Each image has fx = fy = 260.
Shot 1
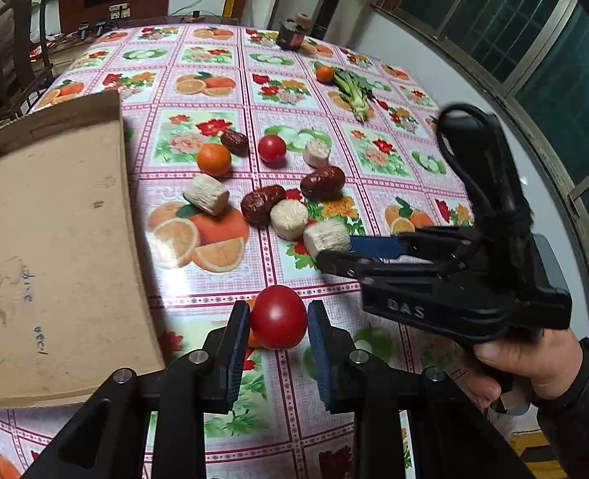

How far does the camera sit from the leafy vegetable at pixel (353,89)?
37.3 cm
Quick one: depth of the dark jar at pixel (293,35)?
42.0 cm
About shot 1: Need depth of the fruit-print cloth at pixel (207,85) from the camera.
31.0 cm
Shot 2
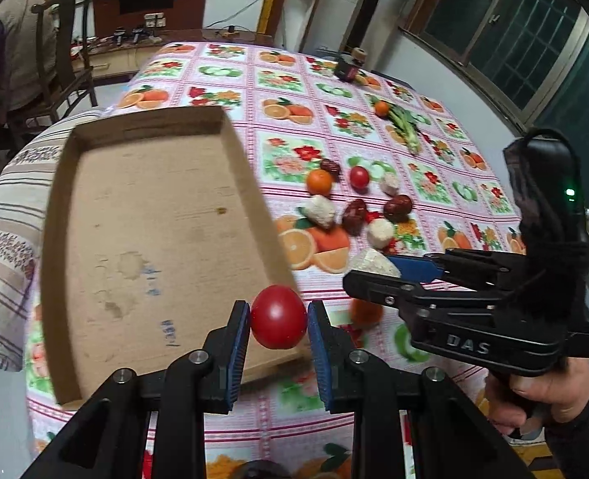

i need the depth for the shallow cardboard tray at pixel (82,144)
22.5 cm
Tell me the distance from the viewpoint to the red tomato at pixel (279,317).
11.5 cm
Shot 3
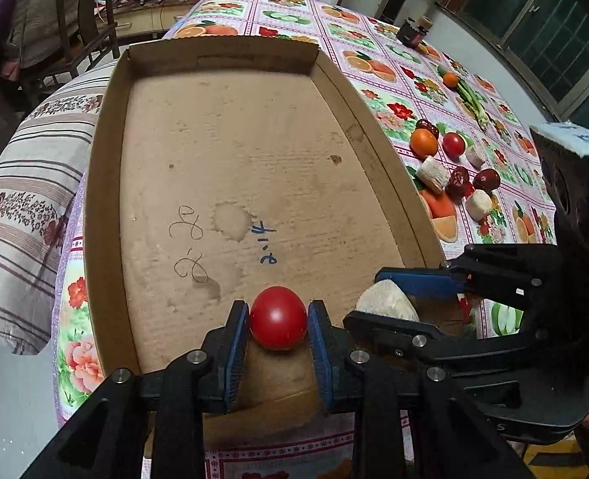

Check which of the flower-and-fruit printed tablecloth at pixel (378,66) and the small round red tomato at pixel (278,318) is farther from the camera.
the flower-and-fruit printed tablecloth
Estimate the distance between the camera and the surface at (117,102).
14.5 cm
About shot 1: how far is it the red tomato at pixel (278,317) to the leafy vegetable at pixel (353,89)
40.1 cm
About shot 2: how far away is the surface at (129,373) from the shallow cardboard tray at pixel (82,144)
31.4 cm
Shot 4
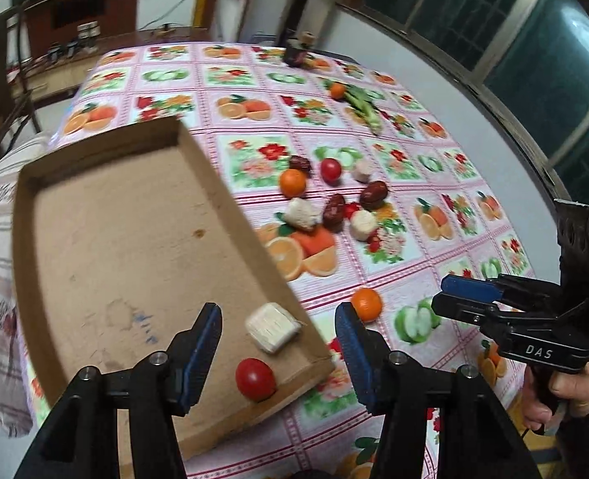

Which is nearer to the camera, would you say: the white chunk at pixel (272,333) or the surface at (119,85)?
the white chunk at pixel (272,333)
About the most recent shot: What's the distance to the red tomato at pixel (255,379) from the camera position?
16.5 cm
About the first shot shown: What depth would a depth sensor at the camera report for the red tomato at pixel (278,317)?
11.6 cm
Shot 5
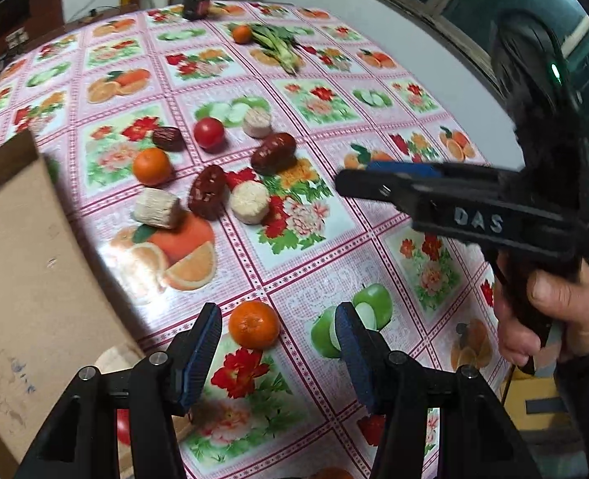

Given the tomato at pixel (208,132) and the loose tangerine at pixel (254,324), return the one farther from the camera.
the tomato
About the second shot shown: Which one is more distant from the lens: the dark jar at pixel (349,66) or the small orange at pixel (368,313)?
the dark jar
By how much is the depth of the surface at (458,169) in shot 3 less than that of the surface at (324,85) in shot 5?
10.2 cm
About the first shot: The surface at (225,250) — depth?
20.8 cm
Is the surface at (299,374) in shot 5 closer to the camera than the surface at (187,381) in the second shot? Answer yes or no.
no
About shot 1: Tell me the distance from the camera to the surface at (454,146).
9.0 cm
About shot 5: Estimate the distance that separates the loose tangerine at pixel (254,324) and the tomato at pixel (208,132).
16.8 cm
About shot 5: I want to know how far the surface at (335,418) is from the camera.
17.0 cm
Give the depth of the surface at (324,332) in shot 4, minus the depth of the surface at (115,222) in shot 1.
4.5 cm
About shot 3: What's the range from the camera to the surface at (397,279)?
15.5 cm
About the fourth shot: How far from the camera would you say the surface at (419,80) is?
120.9 cm
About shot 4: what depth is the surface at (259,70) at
45.3 cm
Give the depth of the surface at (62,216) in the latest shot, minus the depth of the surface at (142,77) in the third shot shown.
-2.9 cm
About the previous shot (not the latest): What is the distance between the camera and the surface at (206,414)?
15.4 cm
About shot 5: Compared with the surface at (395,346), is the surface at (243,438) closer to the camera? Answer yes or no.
yes
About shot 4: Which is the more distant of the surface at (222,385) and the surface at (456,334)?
the surface at (456,334)
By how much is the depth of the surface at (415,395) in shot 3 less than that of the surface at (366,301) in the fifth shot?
15.5 cm
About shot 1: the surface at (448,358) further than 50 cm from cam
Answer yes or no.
no
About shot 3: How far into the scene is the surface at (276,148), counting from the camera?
19.2 cm
